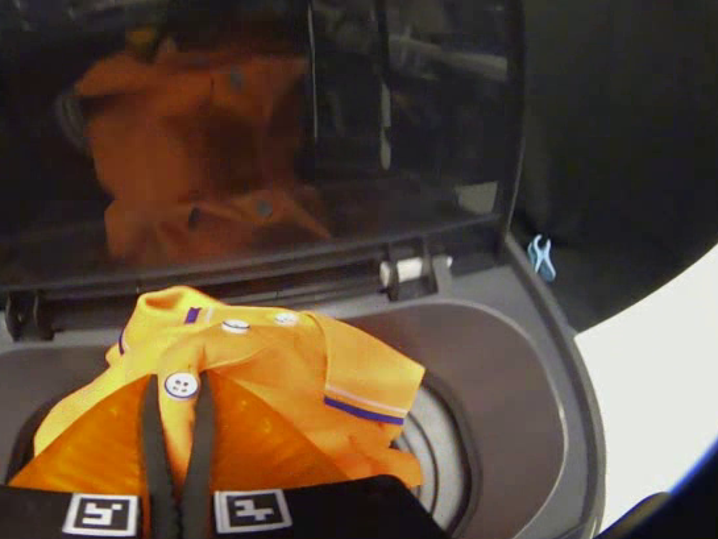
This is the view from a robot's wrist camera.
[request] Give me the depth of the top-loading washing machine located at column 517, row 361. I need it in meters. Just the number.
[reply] 0.226
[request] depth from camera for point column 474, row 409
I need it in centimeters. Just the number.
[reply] 25.2
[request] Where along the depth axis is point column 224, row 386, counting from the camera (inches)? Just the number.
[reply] 4.8
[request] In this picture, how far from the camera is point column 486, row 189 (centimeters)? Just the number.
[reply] 25.0
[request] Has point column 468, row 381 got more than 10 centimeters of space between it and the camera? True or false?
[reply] True.
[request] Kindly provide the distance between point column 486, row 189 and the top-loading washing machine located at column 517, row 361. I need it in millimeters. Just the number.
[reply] 115
